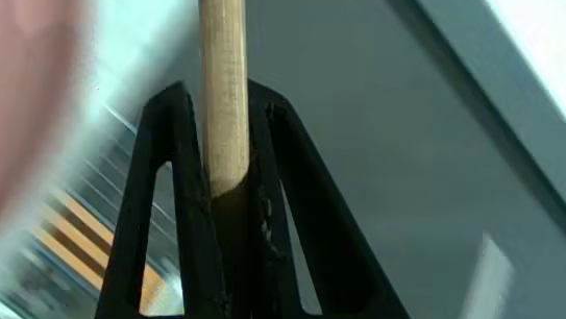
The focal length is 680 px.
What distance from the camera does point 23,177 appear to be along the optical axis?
0.750 feet

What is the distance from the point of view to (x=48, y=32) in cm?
23.1

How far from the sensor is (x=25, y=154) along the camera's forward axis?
0.753 ft

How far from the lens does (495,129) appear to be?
1.761 feet

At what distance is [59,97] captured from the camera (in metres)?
0.235

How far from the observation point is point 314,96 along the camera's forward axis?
57.9 centimetres
